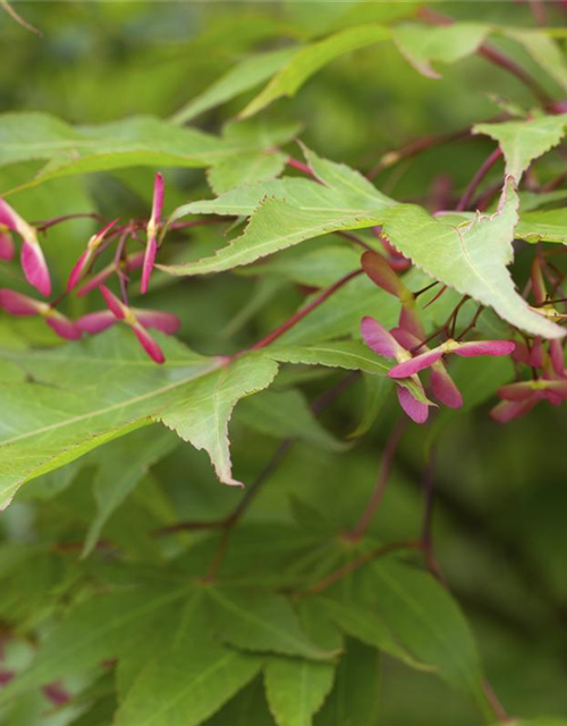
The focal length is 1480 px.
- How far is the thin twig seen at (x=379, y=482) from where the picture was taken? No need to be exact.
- 19in
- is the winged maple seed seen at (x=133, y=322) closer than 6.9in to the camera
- No
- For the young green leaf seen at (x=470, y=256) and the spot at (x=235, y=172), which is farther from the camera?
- The spot at (x=235, y=172)
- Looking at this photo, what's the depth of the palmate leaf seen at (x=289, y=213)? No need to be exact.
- 13in
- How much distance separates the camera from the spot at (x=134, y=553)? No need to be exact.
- 18in
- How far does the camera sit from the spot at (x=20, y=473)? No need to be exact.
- 12in
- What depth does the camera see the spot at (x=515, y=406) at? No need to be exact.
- 14in
